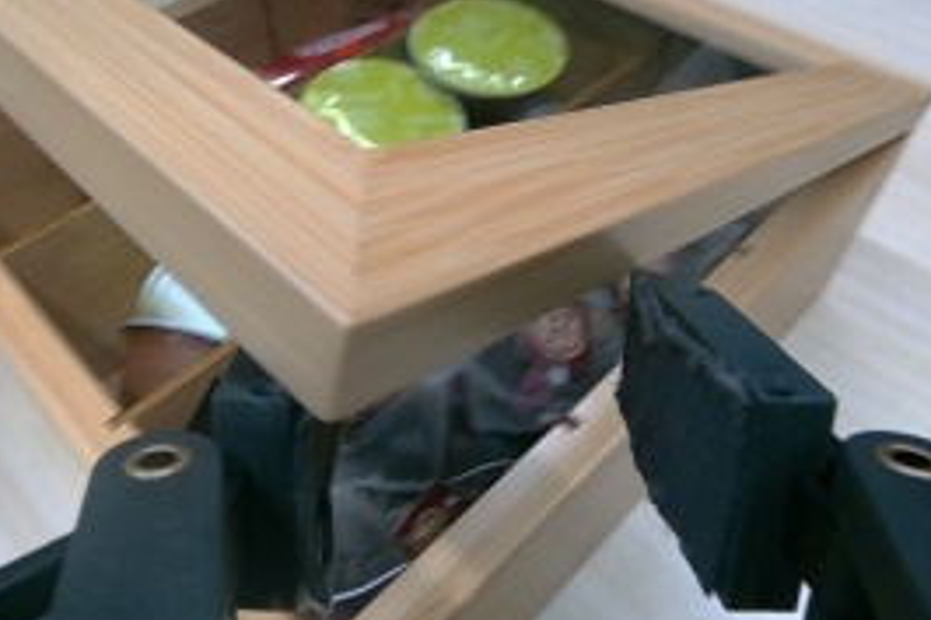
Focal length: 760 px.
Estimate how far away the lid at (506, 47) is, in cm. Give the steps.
Physical span ≈ 5.3 cm
Edges: (411, 47), (565, 47)
Span in pixels = 565 − 411 = 154 px
Depth = focal length × physical span / span in pixels = 760 × 5.3 / 154 = 26.2 cm
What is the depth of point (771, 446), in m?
0.070
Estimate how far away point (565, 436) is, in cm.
15.8
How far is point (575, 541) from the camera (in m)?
0.186
